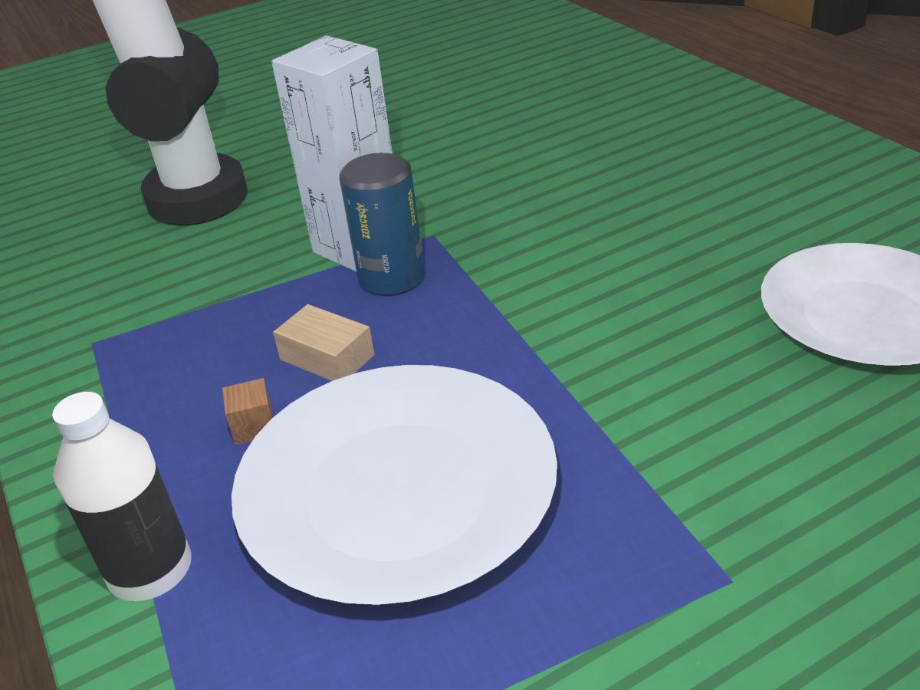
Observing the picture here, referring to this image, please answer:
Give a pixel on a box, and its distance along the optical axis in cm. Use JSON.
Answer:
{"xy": [330, 129], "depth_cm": 86.3}

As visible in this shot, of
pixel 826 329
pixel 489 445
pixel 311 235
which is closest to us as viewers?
pixel 489 445

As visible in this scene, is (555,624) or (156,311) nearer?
(555,624)

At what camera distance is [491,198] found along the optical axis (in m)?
1.052

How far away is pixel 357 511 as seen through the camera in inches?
27.70

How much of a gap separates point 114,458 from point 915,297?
2.203 feet

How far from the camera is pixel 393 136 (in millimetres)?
1193

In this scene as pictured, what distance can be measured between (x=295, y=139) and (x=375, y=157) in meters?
0.084

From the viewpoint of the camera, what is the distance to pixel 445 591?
61.6 centimetres

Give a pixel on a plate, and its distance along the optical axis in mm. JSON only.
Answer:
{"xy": [394, 484], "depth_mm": 721}

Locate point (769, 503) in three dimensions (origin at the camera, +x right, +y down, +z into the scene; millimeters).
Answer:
(220, 112, 682)

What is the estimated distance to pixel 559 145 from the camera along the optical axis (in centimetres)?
113.6

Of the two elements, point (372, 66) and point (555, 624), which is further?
point (372, 66)

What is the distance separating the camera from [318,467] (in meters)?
0.743

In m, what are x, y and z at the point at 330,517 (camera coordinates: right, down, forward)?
(-0.094, 0.126, 0.702)

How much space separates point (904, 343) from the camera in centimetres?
79.7

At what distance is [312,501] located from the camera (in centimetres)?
71.5

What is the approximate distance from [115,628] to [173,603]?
40 millimetres

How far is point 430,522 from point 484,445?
0.272 ft
